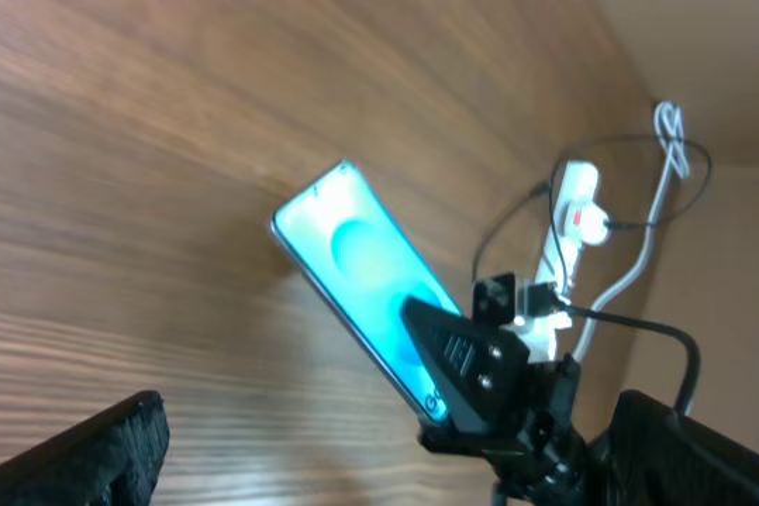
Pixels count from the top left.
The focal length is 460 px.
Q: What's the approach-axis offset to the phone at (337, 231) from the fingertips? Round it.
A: 6 in
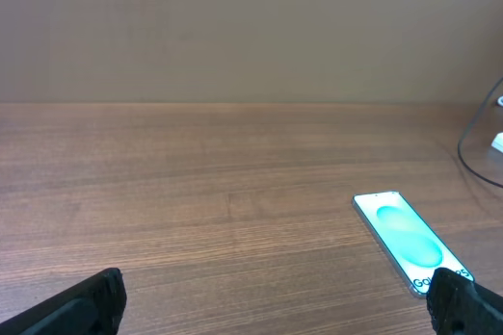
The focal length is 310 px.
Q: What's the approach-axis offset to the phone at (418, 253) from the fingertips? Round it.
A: 7 in
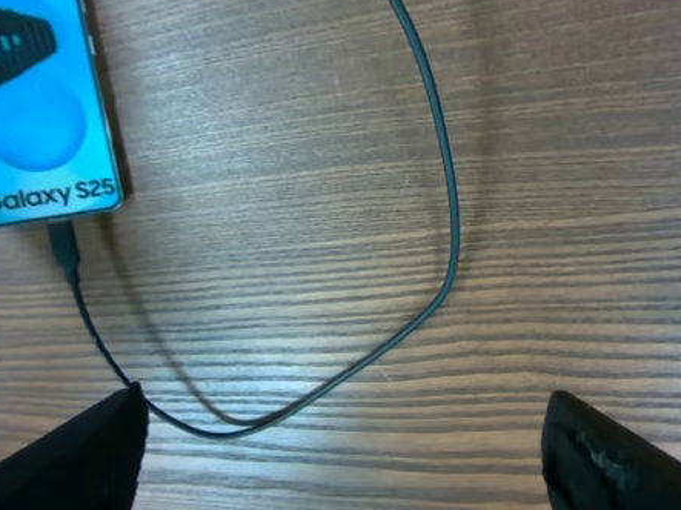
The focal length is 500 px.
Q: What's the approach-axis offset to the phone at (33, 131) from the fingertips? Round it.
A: 7 in
